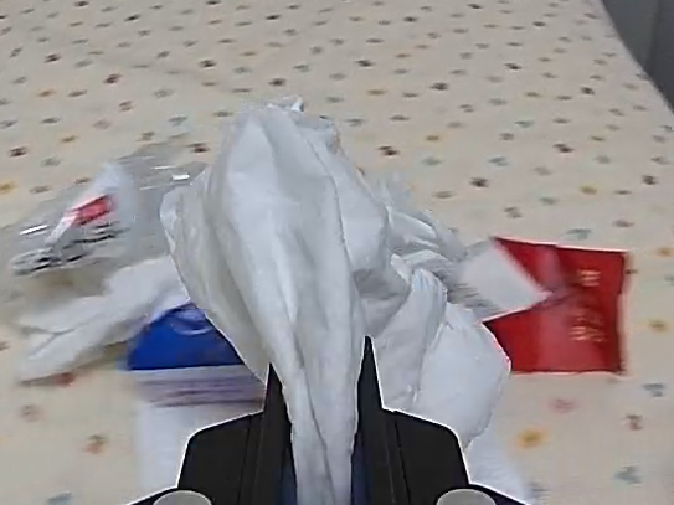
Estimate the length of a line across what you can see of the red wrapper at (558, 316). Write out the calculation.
True span ≈ 4.5 cm
Endpoints: (555, 372), (562, 245)
Span in the image = sqrt((562 - 555)^2 + (372 - 245)^2) = 127 px
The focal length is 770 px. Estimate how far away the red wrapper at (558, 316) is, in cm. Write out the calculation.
Distance = focal length * true span / span in the image = 770 * 4.5 / 127 = 27.3 cm
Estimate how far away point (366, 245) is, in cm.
11.6
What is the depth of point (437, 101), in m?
0.401
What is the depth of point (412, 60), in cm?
43.8
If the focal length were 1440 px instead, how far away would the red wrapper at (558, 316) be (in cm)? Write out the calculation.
Distance = focal length * true span / span in the image = 1440 * 4.5 / 127 = 51.0 cm
